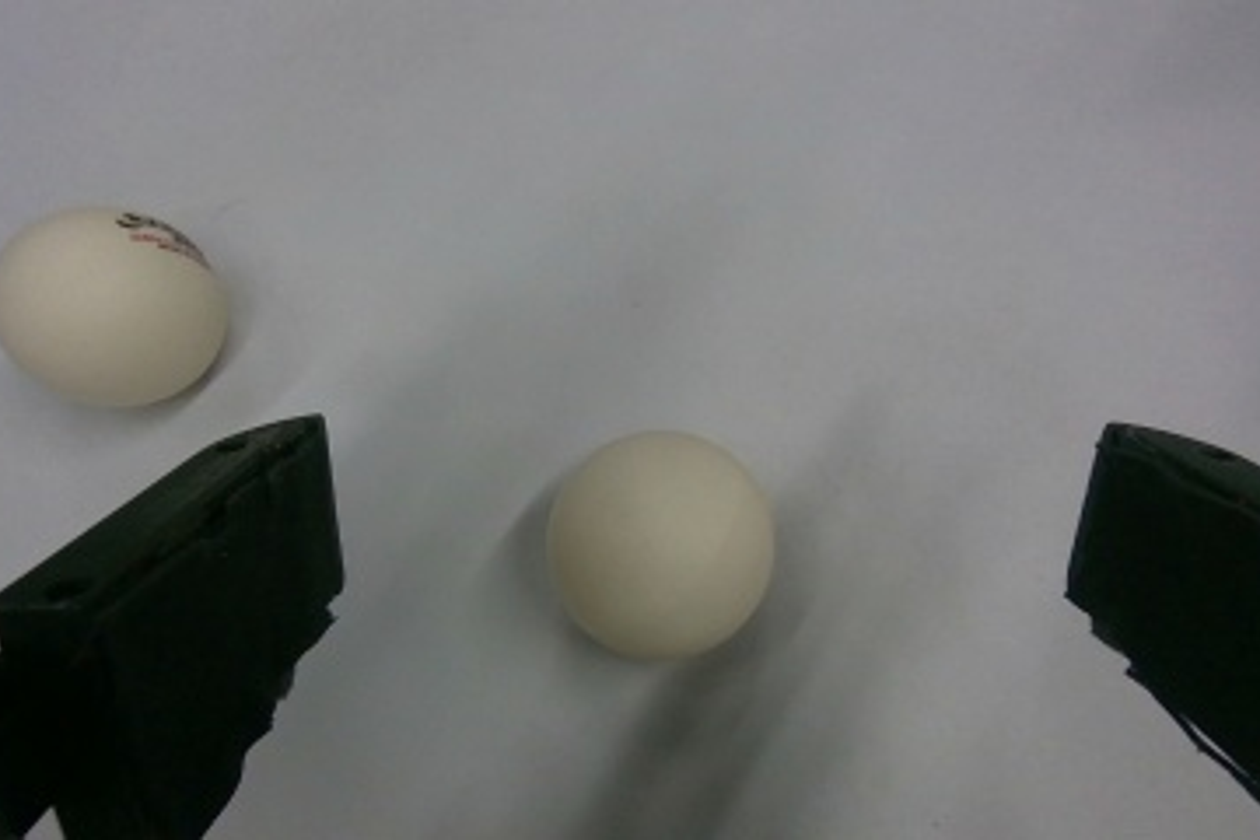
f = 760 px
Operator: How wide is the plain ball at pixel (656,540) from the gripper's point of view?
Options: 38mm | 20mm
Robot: 38mm
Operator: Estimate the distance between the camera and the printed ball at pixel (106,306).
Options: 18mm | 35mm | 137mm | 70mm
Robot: 137mm
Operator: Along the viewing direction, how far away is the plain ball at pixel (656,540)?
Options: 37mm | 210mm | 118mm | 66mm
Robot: 118mm
